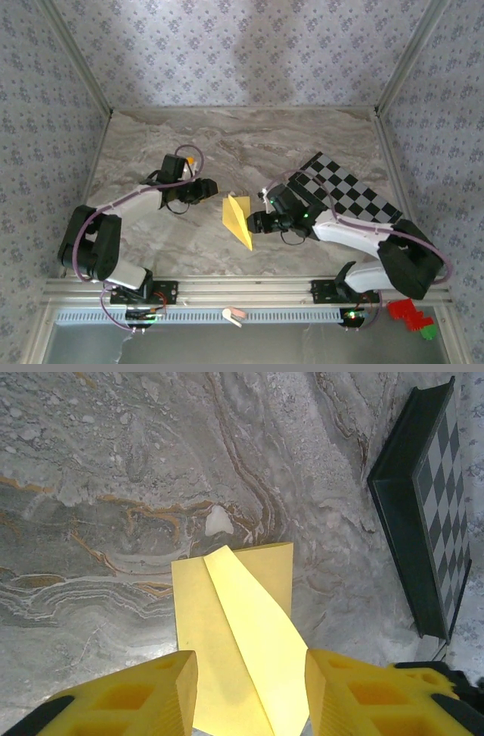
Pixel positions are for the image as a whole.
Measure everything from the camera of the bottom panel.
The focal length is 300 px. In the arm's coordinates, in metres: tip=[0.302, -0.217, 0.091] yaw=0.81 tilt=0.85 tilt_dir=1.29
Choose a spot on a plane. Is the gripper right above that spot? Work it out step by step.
Plane: pixel (234, 630)
Spot straight below the gripper: (140, 615)
Error right in the image ≈ 0.061 m
Error up in the image ≈ -0.022 m
Image right, in the arm's axes = (cos(yaw), sin(yaw)) = (cos(0.81), sin(0.81)) = (0.689, 0.724)
Image up, in the arm's axes = (-sin(yaw), cos(yaw)) = (-0.724, 0.689)
Move = error right × image right + error up × image up = 0.061 × (0.689, 0.724) + (-0.022) × (-0.724, 0.689) = (0.058, 0.029) m
Target = tip + move = (0.302, -0.217) + (0.058, 0.029) = (0.360, -0.188) m
Distance to move = √(0.058² + 0.029²) = 0.065 m
Lined up (within 0.02 m)? 0.065 ≥ 0.02, so no
